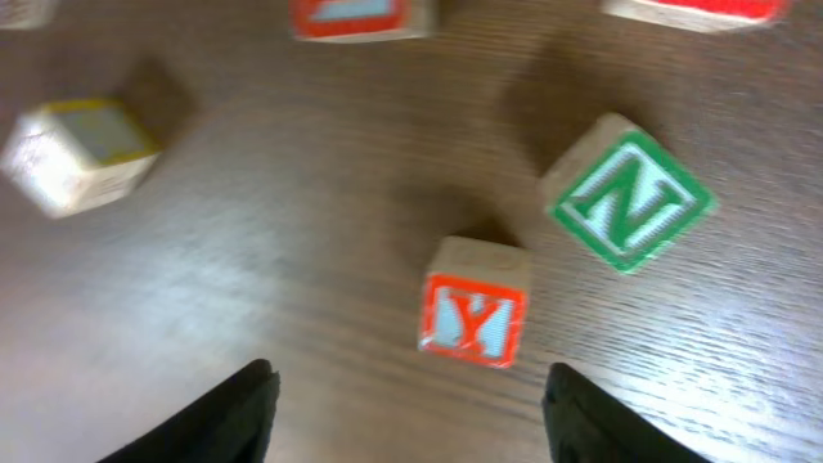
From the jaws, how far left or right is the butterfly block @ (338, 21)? 18 mm to the left
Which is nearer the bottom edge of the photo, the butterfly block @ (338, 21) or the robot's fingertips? the robot's fingertips
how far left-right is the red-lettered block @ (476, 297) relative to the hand 21 mm to the right
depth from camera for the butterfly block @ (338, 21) 108 mm
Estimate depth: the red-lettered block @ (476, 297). 126 mm
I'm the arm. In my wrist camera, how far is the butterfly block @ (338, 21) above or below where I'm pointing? 76 mm up
